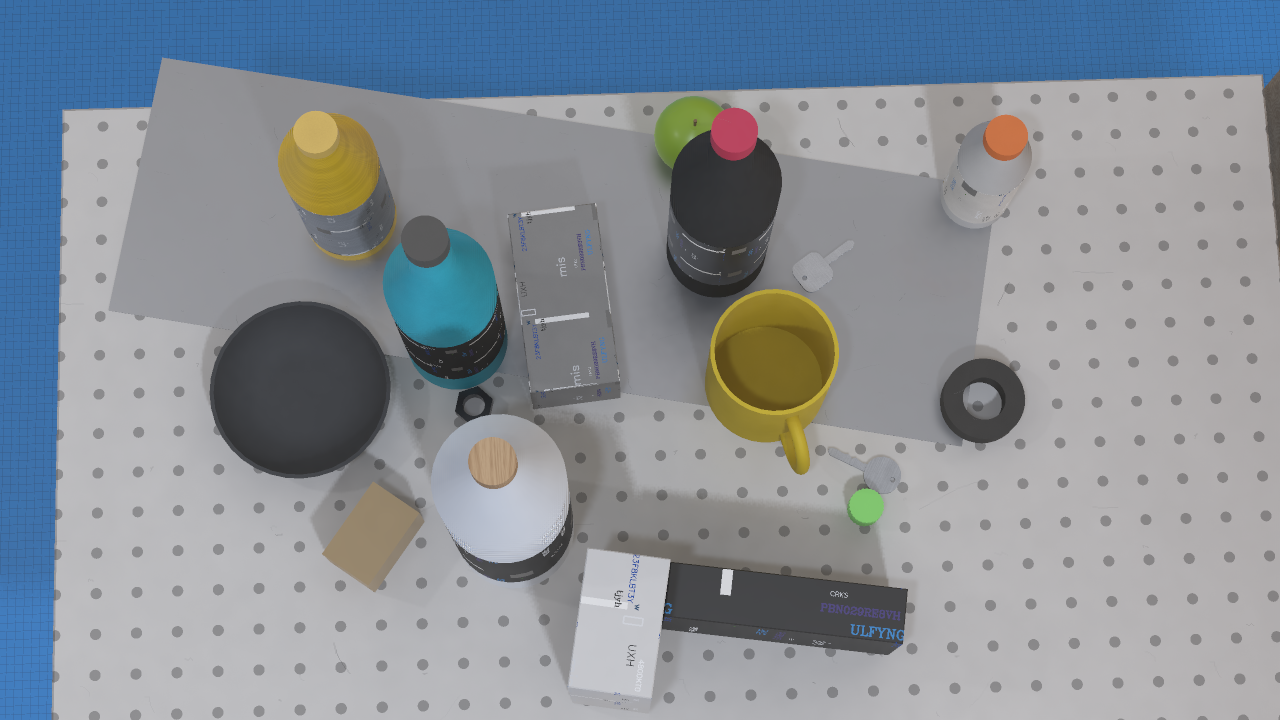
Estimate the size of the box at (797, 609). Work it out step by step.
Physical span ≈ 16.7 cm
Opposite edges: (666, 595), (904, 622)
Span in pixels = √((904 − 666)² + (622 − 595)²) = 240 px
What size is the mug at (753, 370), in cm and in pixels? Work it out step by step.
Physical span ≈ 9.2 cm
Opposite edges: (708, 358), (826, 391)
Span in pixels = √((826 − 708)² + (391 − 358)²) = 123 px
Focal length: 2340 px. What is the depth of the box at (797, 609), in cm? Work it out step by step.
Distance from the camera = focal length × physical span / span in pixels = 2340 × 16.7 / 240 = 162.8 cm
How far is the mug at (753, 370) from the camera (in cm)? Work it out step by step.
Distance from the camera = focal length × physical span / span in pixels = 2340 × 9.2 / 123 = 175.0 cm
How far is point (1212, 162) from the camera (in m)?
1.804
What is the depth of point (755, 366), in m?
1.763
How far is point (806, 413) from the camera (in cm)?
167.9
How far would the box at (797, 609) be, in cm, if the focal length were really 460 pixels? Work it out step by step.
Distance from the camera = focal length × physical span / span in pixels = 460 × 16.7 / 240 = 32.0 cm
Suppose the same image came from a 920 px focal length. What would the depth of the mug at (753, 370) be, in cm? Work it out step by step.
Distance from the camera = focal length × physical span / span in pixels = 920 × 9.2 / 123 = 68.8 cm
